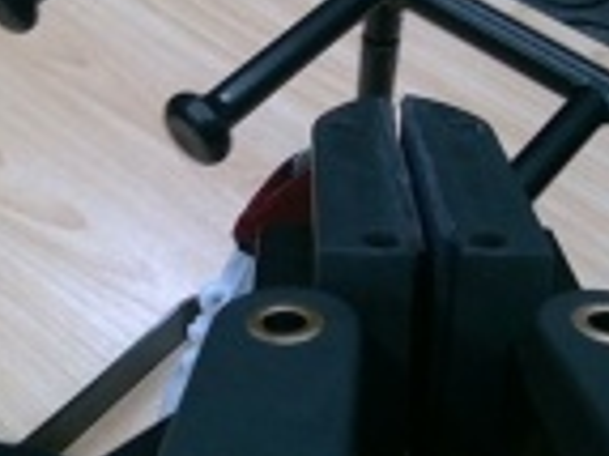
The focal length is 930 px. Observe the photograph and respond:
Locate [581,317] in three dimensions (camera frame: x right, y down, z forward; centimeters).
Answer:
(2.2, 0.7, 7.3)

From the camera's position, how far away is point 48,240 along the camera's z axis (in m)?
0.357

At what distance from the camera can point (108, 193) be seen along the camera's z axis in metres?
0.372

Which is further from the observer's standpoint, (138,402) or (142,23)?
(142,23)

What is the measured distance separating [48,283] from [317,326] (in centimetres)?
28.9

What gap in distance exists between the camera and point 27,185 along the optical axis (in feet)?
1.224

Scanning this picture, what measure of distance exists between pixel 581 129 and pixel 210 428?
10.0cm

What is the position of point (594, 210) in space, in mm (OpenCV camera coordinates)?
(118, -7, 377)

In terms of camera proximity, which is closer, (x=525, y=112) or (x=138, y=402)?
(x=138, y=402)

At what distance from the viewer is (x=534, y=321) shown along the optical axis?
2.90 inches

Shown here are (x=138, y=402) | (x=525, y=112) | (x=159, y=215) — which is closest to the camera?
(x=138, y=402)

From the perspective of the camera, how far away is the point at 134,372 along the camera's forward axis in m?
0.304

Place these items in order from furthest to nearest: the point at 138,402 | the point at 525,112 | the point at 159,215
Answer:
1. the point at 525,112
2. the point at 159,215
3. the point at 138,402

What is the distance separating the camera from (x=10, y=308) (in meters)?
0.339

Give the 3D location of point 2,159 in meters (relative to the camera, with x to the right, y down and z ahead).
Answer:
(-0.124, -0.028, 0.380)

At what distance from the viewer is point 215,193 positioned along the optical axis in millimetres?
374

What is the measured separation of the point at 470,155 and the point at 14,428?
0.255 m

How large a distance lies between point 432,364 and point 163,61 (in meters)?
0.354

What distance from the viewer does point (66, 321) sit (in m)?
0.337

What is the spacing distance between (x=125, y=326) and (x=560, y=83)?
0.221m

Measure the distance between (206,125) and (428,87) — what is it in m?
0.289

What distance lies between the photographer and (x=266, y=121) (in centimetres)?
39.9
